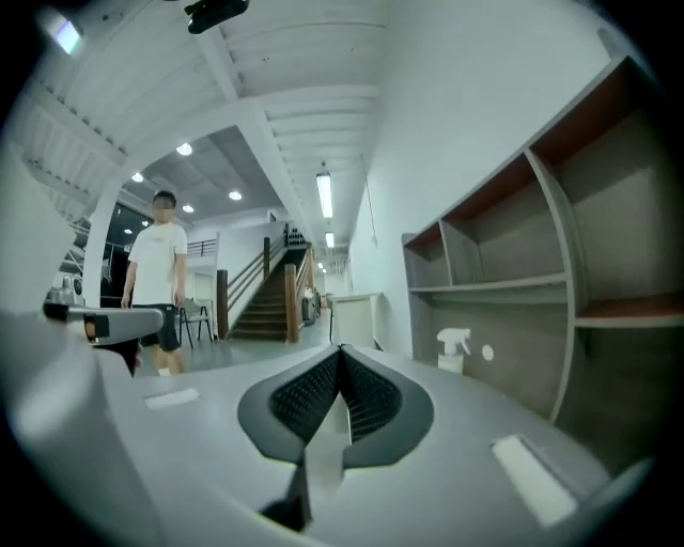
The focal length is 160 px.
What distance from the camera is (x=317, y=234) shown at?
4.695 meters

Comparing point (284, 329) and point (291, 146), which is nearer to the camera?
point (291, 146)

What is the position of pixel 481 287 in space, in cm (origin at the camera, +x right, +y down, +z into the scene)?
(31.2, 4.2, 29.5)

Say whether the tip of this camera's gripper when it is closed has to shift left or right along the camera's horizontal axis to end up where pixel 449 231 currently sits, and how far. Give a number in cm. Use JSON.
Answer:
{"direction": "right", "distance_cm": 33.2}

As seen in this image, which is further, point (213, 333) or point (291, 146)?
point (213, 333)

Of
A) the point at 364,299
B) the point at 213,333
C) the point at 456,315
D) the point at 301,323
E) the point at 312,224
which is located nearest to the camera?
the point at 456,315

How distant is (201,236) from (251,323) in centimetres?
625.5

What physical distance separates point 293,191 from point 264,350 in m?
2.534

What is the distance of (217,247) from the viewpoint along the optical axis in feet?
8.758

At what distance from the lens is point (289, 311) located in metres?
2.481

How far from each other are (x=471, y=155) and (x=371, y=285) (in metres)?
1.895

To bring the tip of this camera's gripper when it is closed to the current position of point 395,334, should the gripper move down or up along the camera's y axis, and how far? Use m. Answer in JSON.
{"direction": "down", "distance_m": 0.504}

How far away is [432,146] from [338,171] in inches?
79.34

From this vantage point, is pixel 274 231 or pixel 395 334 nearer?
pixel 395 334

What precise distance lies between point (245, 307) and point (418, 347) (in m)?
3.538

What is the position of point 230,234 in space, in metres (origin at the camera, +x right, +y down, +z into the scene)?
(-2.450, -0.759, 3.080)

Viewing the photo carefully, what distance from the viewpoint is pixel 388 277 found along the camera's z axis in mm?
1419

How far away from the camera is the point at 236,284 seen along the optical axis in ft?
10.551

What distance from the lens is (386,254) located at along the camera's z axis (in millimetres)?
1435

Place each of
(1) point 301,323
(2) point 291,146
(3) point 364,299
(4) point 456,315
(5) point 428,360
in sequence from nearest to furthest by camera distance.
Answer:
(4) point 456,315 < (5) point 428,360 < (3) point 364,299 < (2) point 291,146 < (1) point 301,323

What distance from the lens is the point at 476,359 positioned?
16.18 inches

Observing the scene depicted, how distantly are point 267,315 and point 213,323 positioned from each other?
1027mm

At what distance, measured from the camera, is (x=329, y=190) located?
2191mm

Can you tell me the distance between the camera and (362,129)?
1566 mm

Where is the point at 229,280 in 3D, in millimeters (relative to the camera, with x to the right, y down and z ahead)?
(-2343, 235, 2943)

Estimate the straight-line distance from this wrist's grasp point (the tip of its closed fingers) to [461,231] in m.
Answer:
0.528

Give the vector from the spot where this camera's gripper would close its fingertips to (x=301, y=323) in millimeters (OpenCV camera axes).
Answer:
(-846, 1088, 3145)
